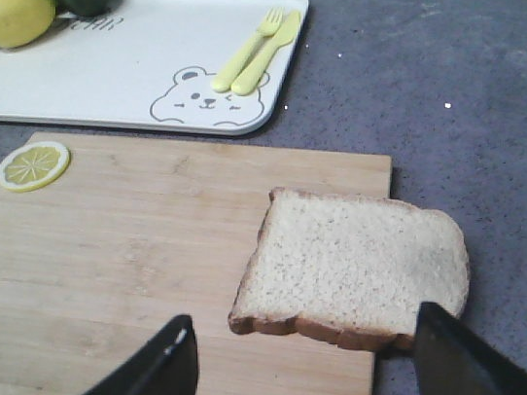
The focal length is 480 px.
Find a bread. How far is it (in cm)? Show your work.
Location: (343, 268)
Edge pixels: (251, 258), (468, 287)
Size in the image = sqrt((468 - 251)^2 + (287 - 258)^2) = 219 px
Physical size: about 13.4 cm
Depth = focal length * physical size / size in the image = 480 * 13.4 / 219 = 29.4 cm
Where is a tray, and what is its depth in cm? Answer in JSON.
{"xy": [135, 66], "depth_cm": 52.7}
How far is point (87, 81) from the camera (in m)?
0.513
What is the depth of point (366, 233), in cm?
31.5
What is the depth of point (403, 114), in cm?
44.7
